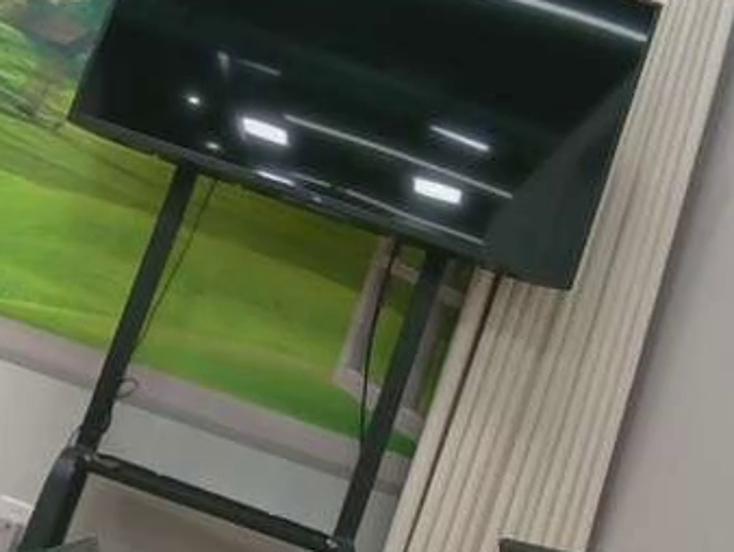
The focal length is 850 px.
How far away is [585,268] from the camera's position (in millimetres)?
1739

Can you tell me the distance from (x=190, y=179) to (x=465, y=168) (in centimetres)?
52.3

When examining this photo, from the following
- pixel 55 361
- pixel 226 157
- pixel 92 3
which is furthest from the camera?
pixel 92 3

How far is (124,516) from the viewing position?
5.419 feet

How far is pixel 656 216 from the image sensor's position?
178.2cm

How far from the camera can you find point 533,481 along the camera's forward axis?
5.386ft

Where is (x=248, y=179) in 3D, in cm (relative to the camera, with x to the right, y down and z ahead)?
(-21.7, -17.3, 155.1)

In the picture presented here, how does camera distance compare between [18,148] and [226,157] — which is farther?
[18,148]

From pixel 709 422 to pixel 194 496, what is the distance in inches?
34.85

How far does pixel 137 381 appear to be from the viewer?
1.70 m

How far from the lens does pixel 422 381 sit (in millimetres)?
1783

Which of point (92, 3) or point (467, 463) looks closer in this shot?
point (467, 463)

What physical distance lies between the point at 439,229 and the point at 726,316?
526 millimetres

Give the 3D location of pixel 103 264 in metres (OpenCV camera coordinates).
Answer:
(-0.549, -0.026, 1.730)

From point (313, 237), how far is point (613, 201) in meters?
0.60

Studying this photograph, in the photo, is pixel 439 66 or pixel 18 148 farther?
pixel 18 148

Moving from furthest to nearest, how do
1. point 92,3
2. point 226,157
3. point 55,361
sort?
point 92,3, point 55,361, point 226,157

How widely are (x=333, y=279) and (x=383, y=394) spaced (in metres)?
0.29

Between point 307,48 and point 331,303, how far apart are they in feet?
1.67

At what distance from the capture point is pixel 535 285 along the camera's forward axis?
1.72m

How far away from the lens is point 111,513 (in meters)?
1.65

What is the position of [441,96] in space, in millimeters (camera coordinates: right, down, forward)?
(130, -323, 1617)

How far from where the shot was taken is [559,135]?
1.63 meters
